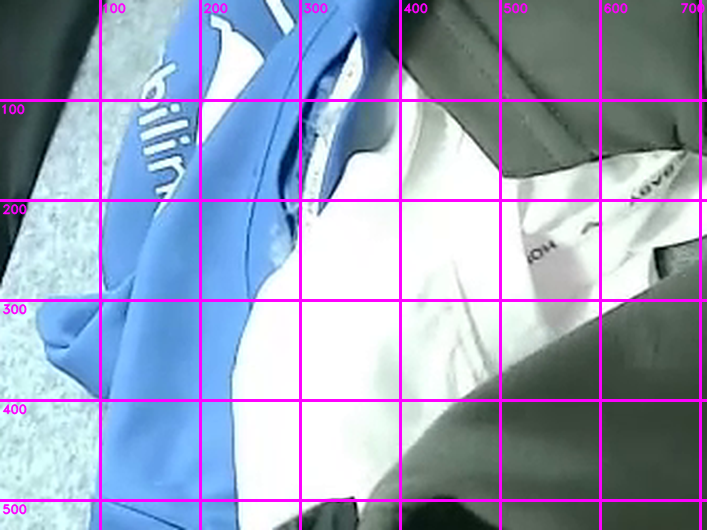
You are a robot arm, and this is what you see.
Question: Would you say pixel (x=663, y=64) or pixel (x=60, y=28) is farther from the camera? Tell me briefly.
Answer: It would be pixel (x=60, y=28).

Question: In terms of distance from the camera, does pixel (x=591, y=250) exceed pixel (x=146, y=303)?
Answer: no

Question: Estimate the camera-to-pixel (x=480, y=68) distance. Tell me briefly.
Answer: 23.7 centimeters.

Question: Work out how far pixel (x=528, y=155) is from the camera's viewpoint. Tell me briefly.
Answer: Somewhere near 22.4 centimeters.

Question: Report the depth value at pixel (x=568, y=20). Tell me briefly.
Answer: Close to 23.1 centimeters.

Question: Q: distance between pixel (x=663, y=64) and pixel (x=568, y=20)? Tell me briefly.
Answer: Straight line: 2.8 centimeters.

